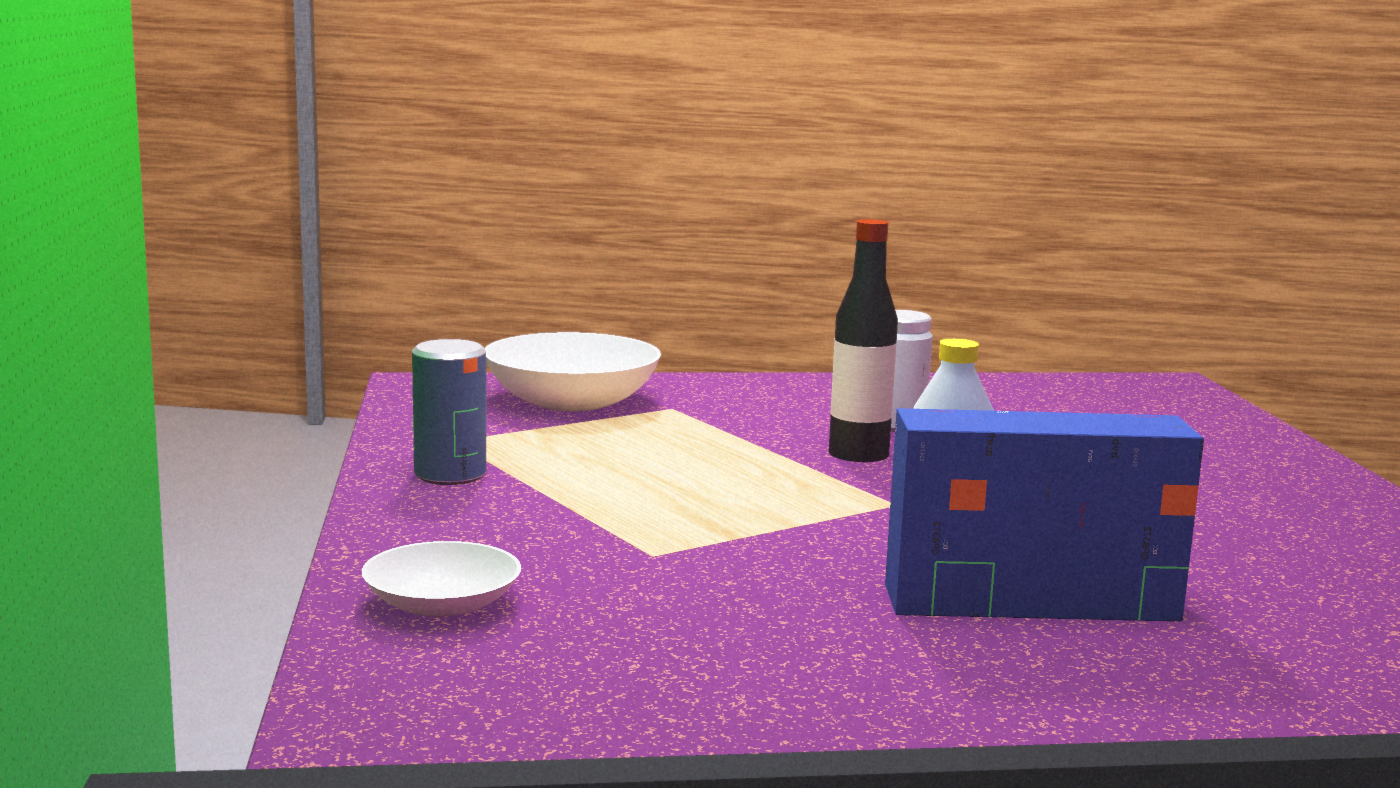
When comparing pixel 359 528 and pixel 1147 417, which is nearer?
pixel 1147 417

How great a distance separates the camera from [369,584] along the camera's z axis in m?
1.113

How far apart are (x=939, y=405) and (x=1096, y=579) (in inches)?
7.03

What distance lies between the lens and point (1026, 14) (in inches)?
162.58

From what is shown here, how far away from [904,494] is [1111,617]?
18.4 centimetres

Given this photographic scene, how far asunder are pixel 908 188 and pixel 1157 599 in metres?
3.217

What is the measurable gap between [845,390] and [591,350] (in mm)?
380

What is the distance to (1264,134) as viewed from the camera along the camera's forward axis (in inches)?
162.26

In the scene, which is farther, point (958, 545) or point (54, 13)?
point (54, 13)

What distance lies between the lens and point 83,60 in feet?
4.890

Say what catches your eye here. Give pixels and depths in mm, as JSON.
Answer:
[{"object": "box", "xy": [1041, 514], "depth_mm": 1138}, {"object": "bottle", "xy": [864, 354], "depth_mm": 1498}]

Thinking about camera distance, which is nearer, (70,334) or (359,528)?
(359,528)

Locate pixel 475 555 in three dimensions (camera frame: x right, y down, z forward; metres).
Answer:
(-0.171, 0.123, 1.193)

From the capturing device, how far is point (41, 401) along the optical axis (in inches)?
53.22

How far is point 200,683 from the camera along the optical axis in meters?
2.925

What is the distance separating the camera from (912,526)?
3.735ft

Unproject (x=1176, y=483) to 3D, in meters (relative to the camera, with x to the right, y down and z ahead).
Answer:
(0.345, 0.065, 1.134)

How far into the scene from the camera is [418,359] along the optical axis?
4.573 ft
